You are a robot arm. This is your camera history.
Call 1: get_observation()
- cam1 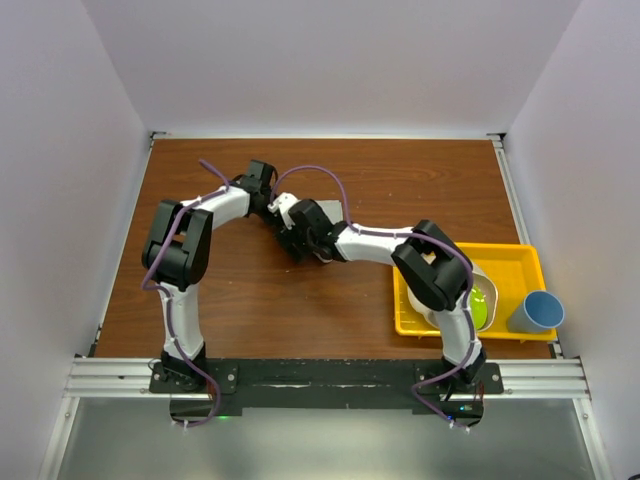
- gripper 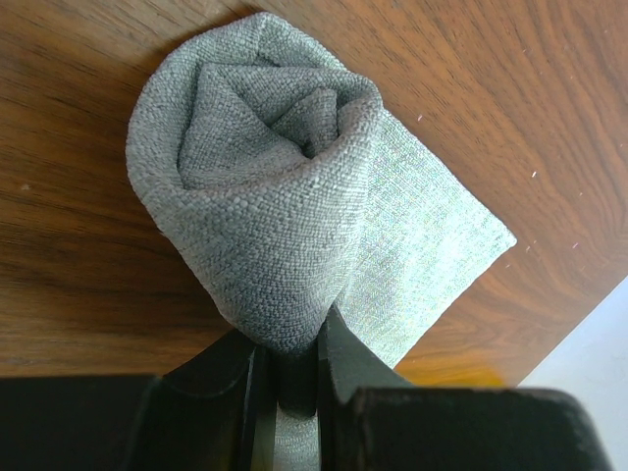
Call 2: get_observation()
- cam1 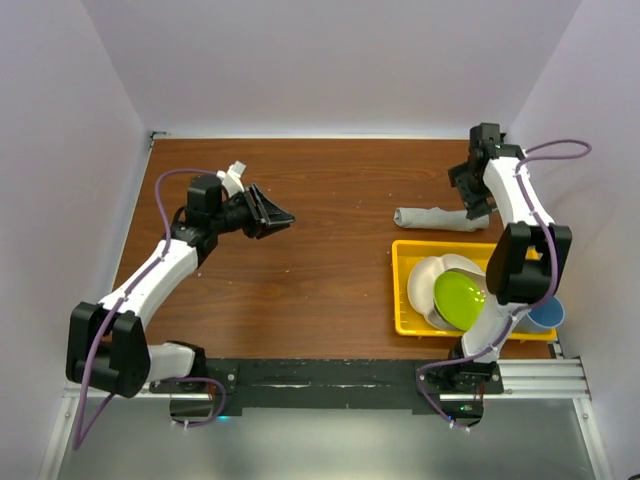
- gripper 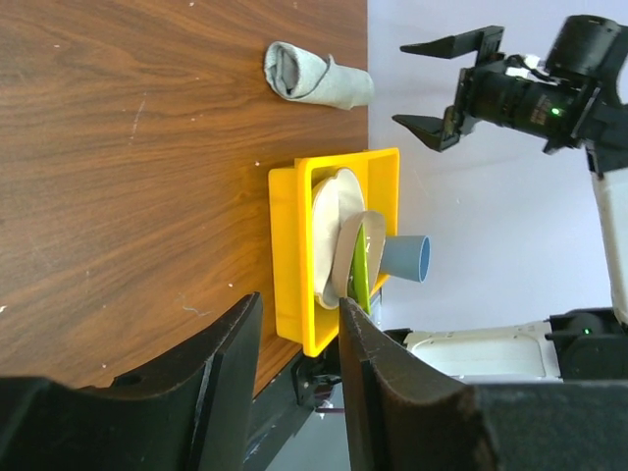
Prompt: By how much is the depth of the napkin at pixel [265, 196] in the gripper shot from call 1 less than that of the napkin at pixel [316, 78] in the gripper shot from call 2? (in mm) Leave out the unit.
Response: 386

